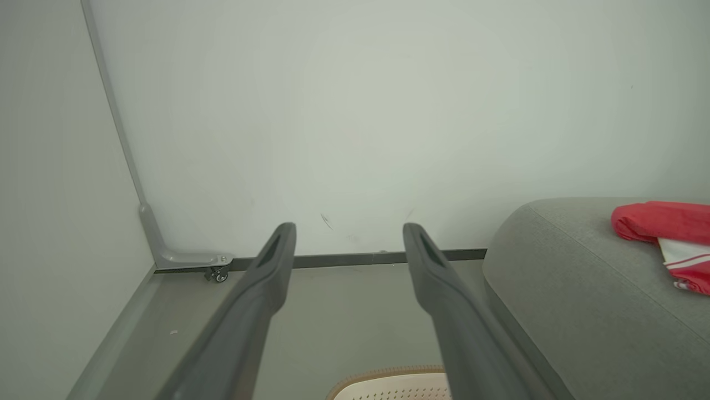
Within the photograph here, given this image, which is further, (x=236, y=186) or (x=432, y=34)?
(x=236, y=186)

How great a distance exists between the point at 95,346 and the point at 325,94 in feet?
2.391

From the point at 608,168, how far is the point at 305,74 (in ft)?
3.286

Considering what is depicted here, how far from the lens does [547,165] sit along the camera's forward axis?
32.67 inches

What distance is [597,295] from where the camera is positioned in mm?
434

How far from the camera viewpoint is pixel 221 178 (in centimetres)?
72.2

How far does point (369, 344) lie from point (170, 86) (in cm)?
77.9

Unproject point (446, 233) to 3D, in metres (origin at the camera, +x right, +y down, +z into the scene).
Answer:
(0.307, 0.069, 0.910)

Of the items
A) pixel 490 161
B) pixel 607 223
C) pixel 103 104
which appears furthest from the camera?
pixel 490 161

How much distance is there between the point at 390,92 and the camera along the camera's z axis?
2.223 ft

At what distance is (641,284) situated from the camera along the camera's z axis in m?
0.393

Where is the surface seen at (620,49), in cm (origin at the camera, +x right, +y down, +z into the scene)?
(71.3, -44.1, 67.3)

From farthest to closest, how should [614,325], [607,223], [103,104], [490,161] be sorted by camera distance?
[490,161]
[103,104]
[607,223]
[614,325]

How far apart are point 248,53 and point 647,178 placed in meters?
1.335

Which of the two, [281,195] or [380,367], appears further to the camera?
[281,195]

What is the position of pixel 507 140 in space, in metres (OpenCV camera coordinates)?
(0.444, -0.211, 0.774)

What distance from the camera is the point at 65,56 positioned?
465 millimetres

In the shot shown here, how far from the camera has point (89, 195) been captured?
52.1 cm

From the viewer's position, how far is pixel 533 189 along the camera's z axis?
86.9 cm

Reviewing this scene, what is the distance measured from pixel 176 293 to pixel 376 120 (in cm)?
73.7

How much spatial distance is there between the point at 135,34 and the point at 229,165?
340 mm

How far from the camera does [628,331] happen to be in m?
0.382
